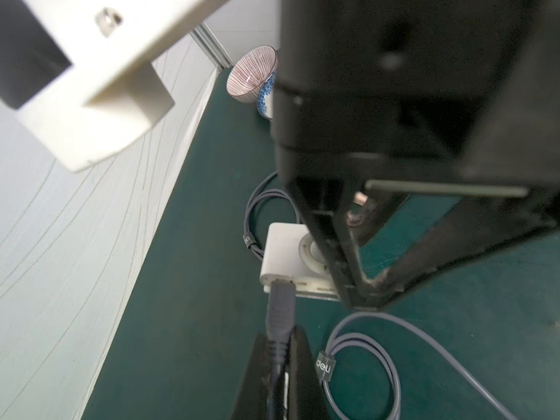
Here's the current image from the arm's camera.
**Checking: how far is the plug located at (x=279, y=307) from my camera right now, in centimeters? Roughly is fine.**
Approx. 9cm

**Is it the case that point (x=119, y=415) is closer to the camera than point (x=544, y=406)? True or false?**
False

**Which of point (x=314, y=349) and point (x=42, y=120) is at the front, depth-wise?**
Point (x=42, y=120)

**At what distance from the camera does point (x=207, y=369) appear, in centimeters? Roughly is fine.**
Approx. 36cm

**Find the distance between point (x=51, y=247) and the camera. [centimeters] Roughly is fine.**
Approx. 41cm

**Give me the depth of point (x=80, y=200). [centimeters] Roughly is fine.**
Approx. 44cm

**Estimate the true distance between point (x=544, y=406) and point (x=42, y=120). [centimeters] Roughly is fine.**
Approx. 34cm

